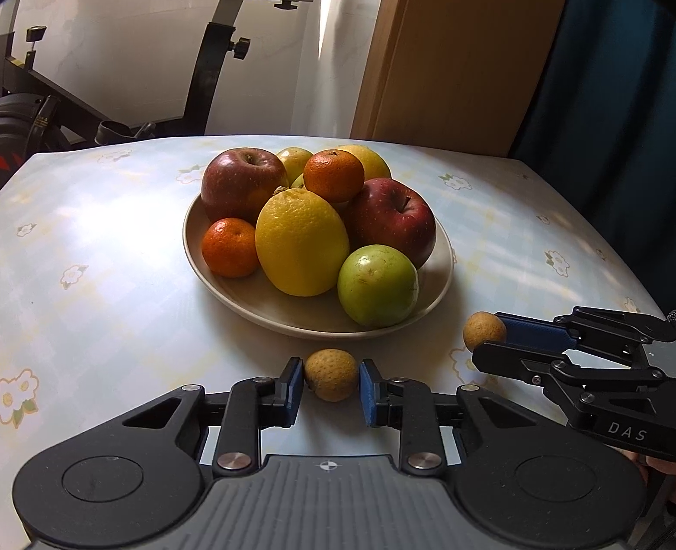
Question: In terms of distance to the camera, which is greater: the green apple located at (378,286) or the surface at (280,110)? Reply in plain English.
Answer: The surface at (280,110), it's more distant.

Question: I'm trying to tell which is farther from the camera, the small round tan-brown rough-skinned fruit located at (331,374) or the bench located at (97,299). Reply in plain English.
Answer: The bench.

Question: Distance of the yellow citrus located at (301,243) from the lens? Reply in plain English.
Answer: Roughly 16.7 cm from the viewpoint.

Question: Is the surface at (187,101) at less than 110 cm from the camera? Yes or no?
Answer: yes

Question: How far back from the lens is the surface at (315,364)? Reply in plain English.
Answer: It's 14.6 cm away.

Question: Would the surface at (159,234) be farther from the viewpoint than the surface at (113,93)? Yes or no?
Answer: no

